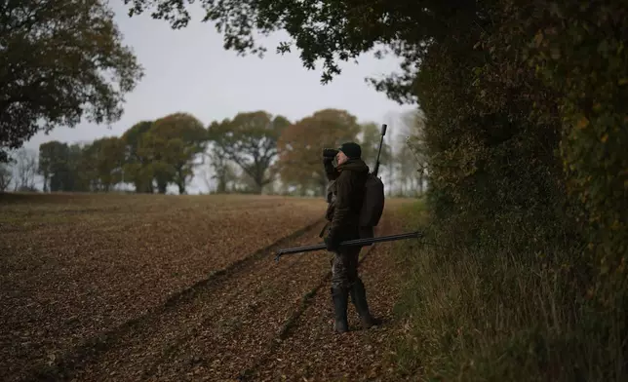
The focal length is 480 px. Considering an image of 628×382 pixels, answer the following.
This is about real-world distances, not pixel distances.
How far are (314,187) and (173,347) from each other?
60.3 metres

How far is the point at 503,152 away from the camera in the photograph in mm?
6977

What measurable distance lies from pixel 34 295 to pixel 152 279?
210 centimetres

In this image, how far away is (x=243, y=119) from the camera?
6481 cm

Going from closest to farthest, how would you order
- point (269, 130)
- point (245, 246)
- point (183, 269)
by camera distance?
point (183, 269) → point (245, 246) → point (269, 130)

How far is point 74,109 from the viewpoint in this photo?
26000 mm

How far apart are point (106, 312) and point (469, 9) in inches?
291

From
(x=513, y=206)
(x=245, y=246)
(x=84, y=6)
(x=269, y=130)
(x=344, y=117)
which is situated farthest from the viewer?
(x=269, y=130)

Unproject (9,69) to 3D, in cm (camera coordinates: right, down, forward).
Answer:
(-1438, -573, 2256)

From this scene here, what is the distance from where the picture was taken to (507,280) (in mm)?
5066

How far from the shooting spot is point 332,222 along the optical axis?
6035 millimetres

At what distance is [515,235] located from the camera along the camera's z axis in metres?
6.23

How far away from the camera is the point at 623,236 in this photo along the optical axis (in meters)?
3.45

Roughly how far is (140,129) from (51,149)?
12.5m

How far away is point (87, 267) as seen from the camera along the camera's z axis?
32.7ft

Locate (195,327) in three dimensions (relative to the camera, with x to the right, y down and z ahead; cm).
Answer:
(-168, 194, 677)

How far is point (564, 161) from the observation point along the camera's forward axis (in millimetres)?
3846

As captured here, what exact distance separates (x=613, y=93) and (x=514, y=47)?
60.1 inches

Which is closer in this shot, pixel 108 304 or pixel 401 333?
pixel 401 333

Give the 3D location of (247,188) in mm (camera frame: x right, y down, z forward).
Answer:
(-9734, -355, 69688)

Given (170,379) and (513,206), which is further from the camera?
(513,206)

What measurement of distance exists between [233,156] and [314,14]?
56.2m

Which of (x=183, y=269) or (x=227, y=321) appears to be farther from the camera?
(x=183, y=269)
